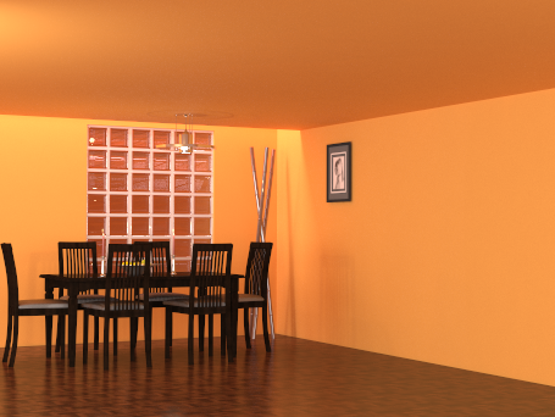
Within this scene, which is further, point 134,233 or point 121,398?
point 134,233

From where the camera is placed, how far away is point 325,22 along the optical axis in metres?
4.26

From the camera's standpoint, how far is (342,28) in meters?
4.38

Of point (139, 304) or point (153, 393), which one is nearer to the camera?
point (153, 393)

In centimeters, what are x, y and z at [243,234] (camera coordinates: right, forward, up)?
(-29, 918, -22)

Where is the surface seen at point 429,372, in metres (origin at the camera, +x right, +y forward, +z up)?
(0.96, 6.76, -1.03)

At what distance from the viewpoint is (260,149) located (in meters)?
9.26

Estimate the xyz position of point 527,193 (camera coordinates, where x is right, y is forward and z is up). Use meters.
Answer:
(1.49, 6.37, 0.09)

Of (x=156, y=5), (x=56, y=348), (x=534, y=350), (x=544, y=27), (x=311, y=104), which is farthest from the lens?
(x=56, y=348)

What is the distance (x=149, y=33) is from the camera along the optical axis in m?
4.55

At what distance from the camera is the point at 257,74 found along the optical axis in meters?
5.74

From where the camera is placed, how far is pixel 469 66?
5365mm

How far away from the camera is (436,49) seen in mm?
4867

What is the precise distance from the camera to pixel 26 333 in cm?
835

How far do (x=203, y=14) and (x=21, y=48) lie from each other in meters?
1.21

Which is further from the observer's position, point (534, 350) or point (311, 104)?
point (311, 104)

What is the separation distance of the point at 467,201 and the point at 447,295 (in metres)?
0.65

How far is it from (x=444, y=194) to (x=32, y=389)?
9.47 ft

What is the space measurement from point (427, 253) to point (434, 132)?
2.68 feet

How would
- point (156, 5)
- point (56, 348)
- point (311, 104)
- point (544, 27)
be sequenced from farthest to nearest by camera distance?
point (56, 348), point (311, 104), point (544, 27), point (156, 5)

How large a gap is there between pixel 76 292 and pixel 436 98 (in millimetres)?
2625

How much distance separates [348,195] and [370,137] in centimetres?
51

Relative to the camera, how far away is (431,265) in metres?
7.25
